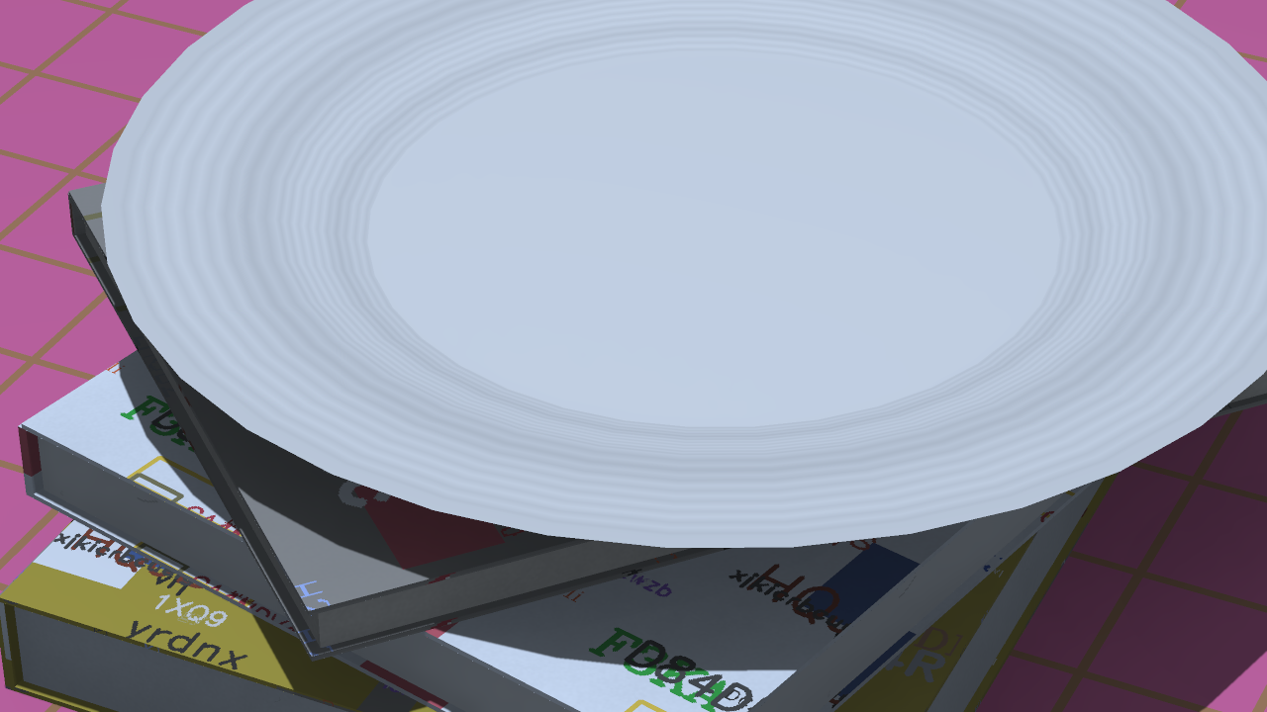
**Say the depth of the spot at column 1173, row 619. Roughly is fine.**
64 centimeters from the camera.

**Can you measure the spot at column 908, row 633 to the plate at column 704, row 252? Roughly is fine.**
approx 8 centimeters

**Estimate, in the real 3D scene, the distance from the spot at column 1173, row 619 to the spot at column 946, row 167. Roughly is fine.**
Around 9 centimeters.

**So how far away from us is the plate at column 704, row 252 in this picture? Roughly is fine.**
Roughly 64 centimeters from the viewpoint.

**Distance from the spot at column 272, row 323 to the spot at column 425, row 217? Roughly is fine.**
Roughly 5 centimeters in a straight line.

